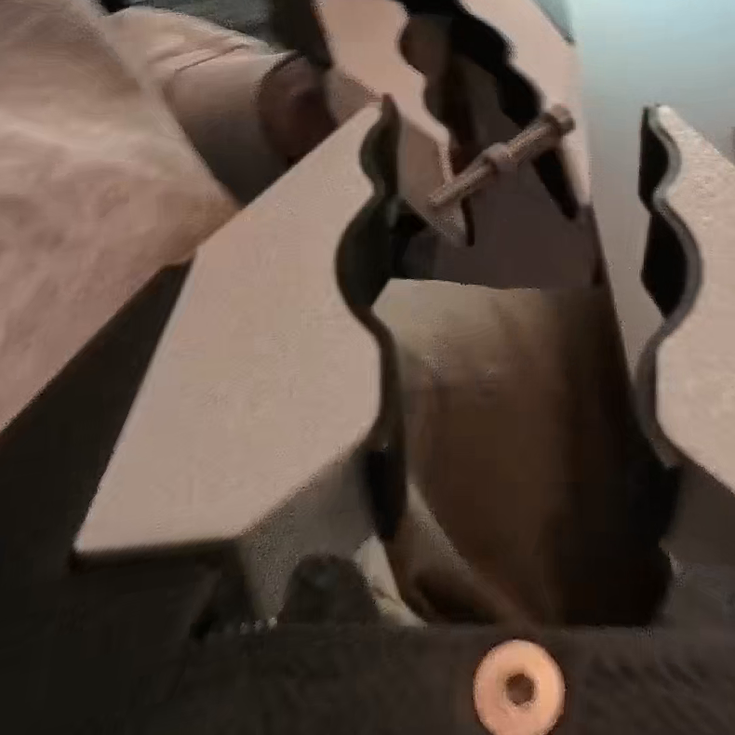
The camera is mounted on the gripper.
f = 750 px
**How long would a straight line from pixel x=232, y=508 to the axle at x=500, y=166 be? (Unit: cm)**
11.5 centimetres.

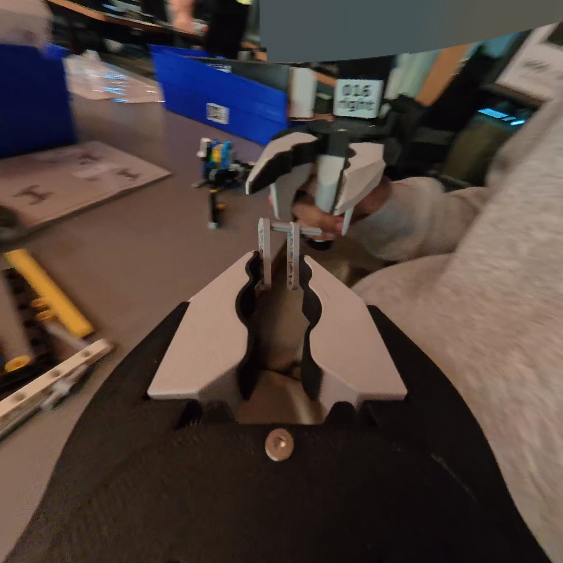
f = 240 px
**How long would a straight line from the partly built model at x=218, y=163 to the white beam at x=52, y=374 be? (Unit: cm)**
28.4 centimetres.

